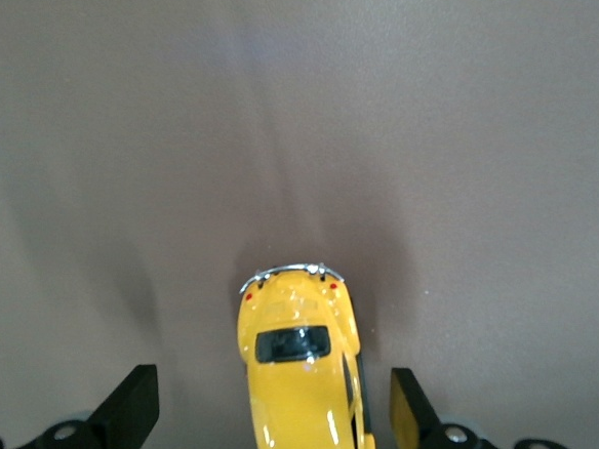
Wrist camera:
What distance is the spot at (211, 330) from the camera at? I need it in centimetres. 16.7 cm
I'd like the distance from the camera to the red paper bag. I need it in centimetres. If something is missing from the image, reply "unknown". unknown
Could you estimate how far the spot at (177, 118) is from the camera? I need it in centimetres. 15.7 cm
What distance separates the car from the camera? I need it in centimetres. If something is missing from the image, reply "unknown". 13.5 cm
